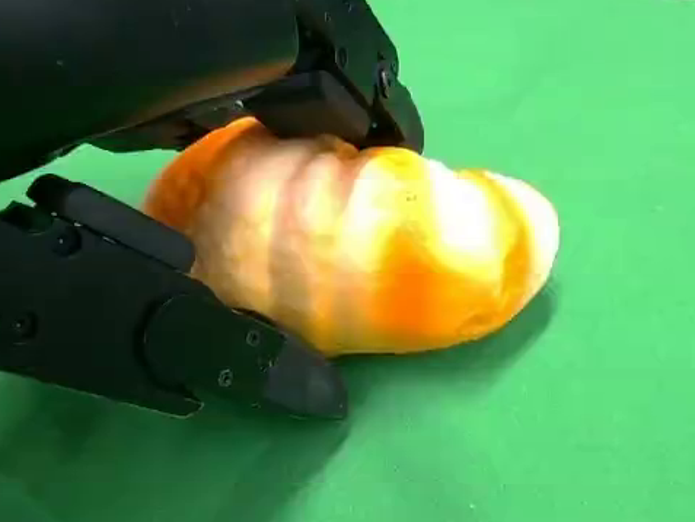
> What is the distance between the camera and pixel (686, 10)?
16.5 inches.
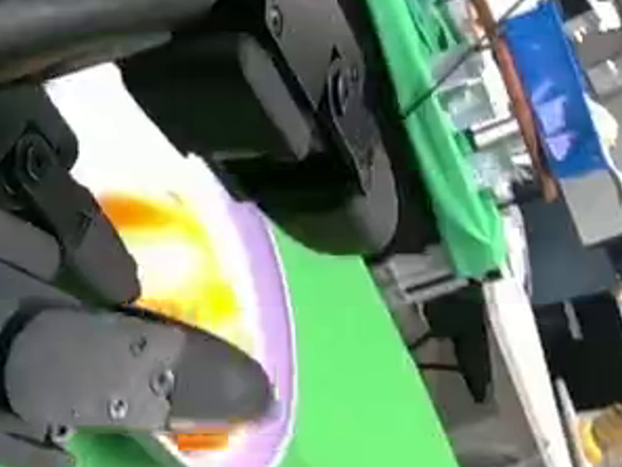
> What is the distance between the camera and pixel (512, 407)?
51.6 inches.
